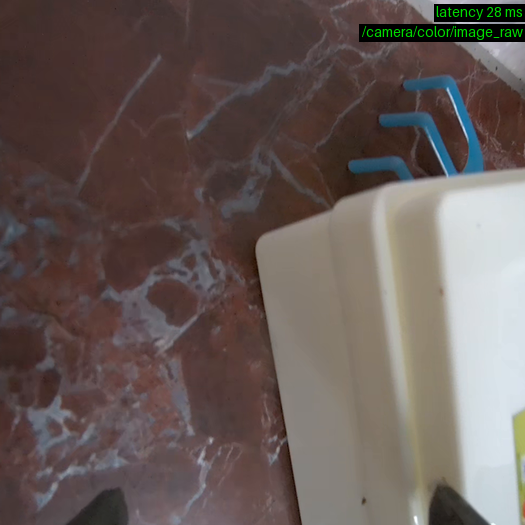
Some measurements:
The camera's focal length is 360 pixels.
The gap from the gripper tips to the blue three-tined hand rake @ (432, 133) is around eighteen centimetres.
